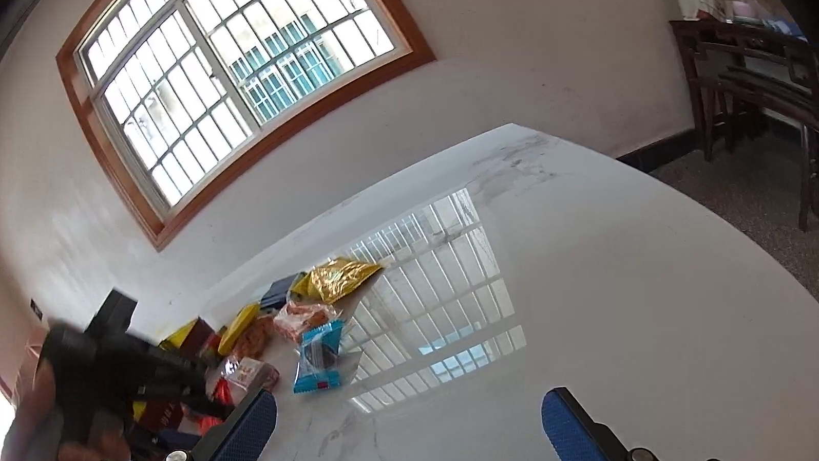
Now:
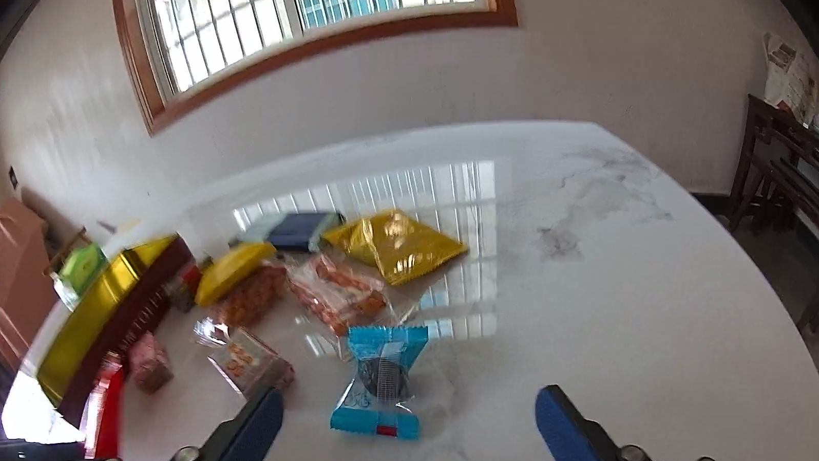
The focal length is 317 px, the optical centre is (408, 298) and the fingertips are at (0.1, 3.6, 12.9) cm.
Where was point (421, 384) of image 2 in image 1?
[346, 356]
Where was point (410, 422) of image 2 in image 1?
[334, 376]
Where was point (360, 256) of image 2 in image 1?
[314, 294]
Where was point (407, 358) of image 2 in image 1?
[331, 340]
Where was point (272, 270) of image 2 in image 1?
[263, 319]
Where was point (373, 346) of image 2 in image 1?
[310, 338]
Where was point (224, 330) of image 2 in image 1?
[237, 362]
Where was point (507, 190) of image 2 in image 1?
[419, 212]
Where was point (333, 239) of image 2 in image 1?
[298, 289]
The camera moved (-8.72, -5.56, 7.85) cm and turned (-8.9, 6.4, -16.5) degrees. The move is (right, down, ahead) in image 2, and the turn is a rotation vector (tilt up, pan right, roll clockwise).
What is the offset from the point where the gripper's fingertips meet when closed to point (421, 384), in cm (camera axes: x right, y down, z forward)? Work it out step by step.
Same point in image 1: (346, 356)
Lens distortion: small
Without the rotation = (346, 356) rotated by (8.9, -6.4, 16.5) degrees = (302, 282)
Disparity in x = 302 − 421 = -119 px
Pixels from centre = 302 − 408 = -106 px
Depth = (focal length × move right − pixels from centre × move ahead) ÷ disparity = (317 × (-8.72) − (-106) × 7.85) ÷ (-119) = (-2764.24 − (-832.1)) ÷ (-119) = -1932.14 ÷ (-119) = 16.2 cm
Right of the camera = (x − centre x) × depth ÷ focal length = (421 − 408) × 16.2 ÷ 317 = 0.7 cm
Down from the camera = (y − centre y) × depth ÷ focal length = (384 − 298) × 16.2 ÷ 317 = 4.4 cm
From the fingertips = (right, down, depth) − fingertips = (0.7, 4.4, 16.2) − (0.1, 3.6, 12.9) = (0.6, 0.8, 3.3) cm
Between the fingers? no
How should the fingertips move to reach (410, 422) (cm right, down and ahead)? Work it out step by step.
Same point in image 1: (334, 376)
Lens distortion: small
Without the rotation = (334, 376) rotated by (8.9, -6.4, 16.5) degrees = (285, 298)
Disparity in x = 285 − 410 = -125 px
Pixels from centre = 285 − 408 = -123 px
Depth = (focal length × move right − pixels from centre × move ahead) ÷ disparity = (317 × (-8.72) − (-123) × 7.85) ÷ (-125) = (-2764.24 − (-965.55)) ÷ (-125) = -1798.69 ÷ (-125) = 14.4 cm
Right of the camera ≈ 0.1 cm
Down from the camera ≈ 5.9 cm
From the fingertips = (right, down, depth) − fingertips = (0.1, 5.9, 14.4) − (0.1, 3.6, 12.9) = (0.0, 2.3, 1.5) cm
Between the fingers? no
